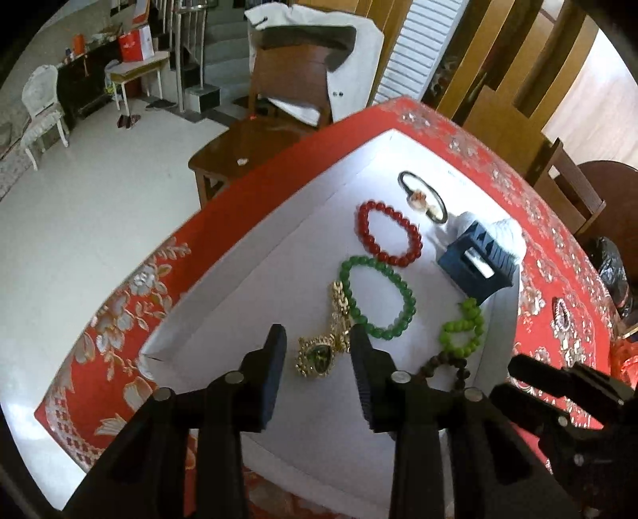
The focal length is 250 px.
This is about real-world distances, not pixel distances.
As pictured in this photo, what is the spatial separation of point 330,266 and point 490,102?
39.68 inches

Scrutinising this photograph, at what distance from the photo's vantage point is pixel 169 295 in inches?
5.88

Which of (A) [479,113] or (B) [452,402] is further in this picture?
(A) [479,113]

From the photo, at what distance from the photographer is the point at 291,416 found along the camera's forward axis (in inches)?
5.08

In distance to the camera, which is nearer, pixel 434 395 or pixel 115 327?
pixel 434 395

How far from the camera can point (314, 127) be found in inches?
35.57

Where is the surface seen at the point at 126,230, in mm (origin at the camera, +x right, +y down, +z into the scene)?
(-964, -188, 935)

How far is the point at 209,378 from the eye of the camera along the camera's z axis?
0.423 ft

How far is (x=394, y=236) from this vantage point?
0.693 feet

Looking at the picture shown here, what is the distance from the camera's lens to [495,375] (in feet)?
0.479

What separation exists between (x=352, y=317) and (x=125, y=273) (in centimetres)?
111.6

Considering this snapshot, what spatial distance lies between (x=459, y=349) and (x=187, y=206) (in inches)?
49.21

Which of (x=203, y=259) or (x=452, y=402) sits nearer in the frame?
(x=452, y=402)

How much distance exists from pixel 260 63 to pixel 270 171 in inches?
32.89

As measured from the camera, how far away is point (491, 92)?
0.579 meters

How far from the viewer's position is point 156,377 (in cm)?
9.4

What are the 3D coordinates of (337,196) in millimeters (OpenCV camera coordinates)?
(16, -67, 222)
